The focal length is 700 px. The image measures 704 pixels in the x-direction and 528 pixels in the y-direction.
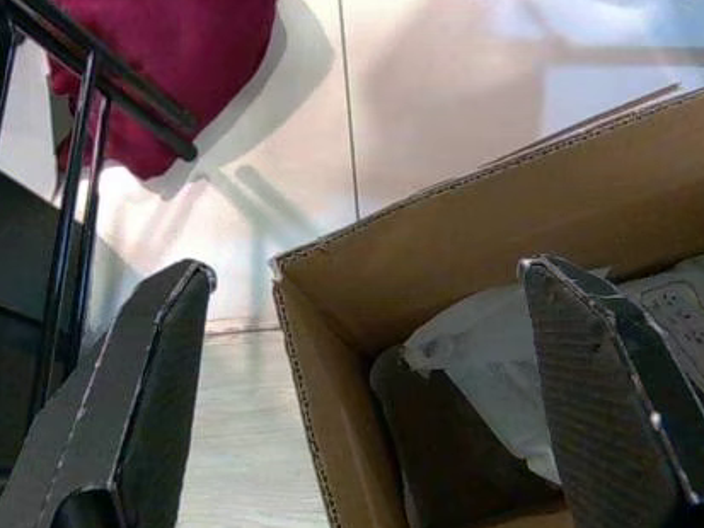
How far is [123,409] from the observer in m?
0.07

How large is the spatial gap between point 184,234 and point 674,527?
2.687 feet

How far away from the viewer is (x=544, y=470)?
494 mm

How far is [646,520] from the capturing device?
0.246ft

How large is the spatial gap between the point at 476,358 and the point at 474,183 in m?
0.24

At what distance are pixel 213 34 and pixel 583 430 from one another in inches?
31.75

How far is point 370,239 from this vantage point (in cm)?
38.6

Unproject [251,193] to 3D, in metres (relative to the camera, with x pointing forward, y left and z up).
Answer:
(0.856, 0.125, 0.089)

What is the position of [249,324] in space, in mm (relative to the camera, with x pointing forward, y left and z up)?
(770, 113, -66)

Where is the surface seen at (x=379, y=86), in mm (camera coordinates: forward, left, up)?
(867, -35, 226)

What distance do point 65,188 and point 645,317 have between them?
601 mm

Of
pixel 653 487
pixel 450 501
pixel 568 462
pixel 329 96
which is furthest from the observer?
pixel 329 96

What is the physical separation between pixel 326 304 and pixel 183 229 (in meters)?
0.45

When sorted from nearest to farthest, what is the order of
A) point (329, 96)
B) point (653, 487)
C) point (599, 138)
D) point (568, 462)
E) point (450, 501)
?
1. point (653, 487)
2. point (568, 462)
3. point (599, 138)
4. point (450, 501)
5. point (329, 96)

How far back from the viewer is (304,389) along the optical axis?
344 millimetres

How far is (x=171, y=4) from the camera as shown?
787 millimetres

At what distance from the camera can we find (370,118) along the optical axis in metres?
0.86

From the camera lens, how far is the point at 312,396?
0.36 meters

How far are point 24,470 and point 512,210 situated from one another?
0.36 m

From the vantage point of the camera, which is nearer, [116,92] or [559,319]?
[559,319]

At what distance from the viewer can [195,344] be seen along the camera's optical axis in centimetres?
9.8

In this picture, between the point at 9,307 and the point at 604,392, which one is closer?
the point at 604,392

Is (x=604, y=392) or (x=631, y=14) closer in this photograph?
(x=604, y=392)
